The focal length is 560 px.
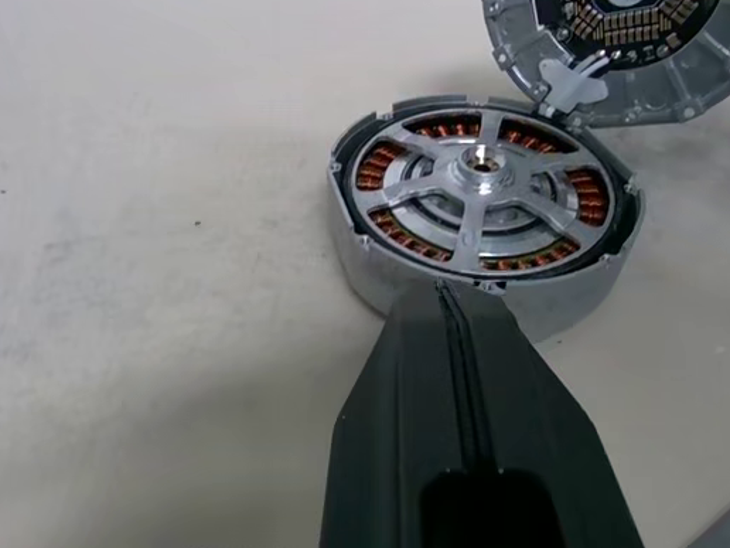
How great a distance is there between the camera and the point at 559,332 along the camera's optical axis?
0.519 feet

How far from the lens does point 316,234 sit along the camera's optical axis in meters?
0.19

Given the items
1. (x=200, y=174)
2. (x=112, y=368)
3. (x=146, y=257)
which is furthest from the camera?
(x=200, y=174)

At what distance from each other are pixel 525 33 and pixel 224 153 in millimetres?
121

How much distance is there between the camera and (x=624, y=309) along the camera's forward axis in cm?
16.4

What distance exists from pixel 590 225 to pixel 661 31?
0.06m

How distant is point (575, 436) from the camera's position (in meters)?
0.06

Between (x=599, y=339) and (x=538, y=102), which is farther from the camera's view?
(x=538, y=102)

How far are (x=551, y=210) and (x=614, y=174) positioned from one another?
0.089 ft

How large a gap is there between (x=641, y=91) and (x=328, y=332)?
0.401 ft

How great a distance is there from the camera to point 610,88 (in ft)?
0.57

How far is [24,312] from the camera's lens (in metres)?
0.17

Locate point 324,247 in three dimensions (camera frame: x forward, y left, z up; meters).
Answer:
(0.186, 0.013, 0.009)

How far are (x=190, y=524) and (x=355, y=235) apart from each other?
8.0 centimetres

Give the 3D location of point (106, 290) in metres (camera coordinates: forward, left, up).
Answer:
(0.175, 0.079, -0.005)

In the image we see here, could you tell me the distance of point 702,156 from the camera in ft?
0.70

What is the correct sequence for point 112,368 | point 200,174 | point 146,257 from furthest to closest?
point 200,174 > point 146,257 > point 112,368

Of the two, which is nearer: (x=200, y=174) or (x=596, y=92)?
(x=596, y=92)

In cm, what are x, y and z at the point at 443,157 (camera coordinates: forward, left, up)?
(17.3, -2.5, 3.7)

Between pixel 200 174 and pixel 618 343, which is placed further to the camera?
pixel 200 174

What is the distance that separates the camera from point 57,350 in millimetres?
160

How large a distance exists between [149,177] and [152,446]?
0.367 feet

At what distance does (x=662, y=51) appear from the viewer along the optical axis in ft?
0.52
